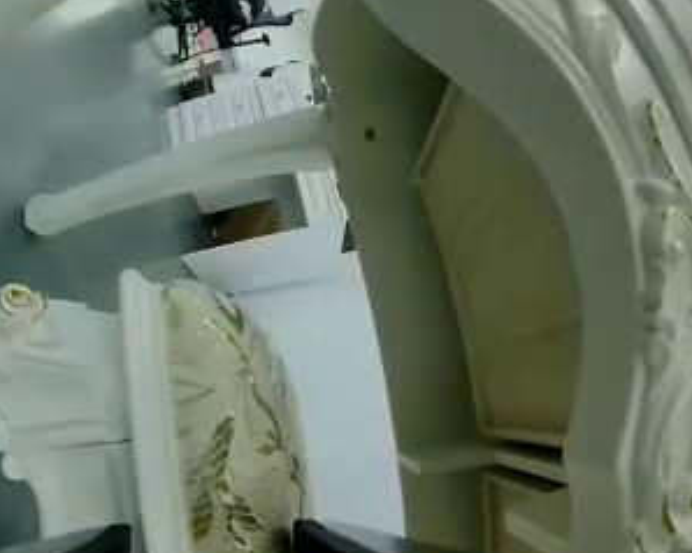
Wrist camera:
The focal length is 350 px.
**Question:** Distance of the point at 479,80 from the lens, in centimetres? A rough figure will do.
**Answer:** 16 centimetres.

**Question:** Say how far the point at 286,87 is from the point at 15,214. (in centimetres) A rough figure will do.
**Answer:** 174 centimetres.

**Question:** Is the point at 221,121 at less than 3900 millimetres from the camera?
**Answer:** Yes.

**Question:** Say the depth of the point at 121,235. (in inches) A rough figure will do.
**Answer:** 34 inches.

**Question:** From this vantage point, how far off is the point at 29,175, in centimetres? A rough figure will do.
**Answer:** 50 centimetres.

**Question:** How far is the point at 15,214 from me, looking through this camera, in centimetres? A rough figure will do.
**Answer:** 44 centimetres.

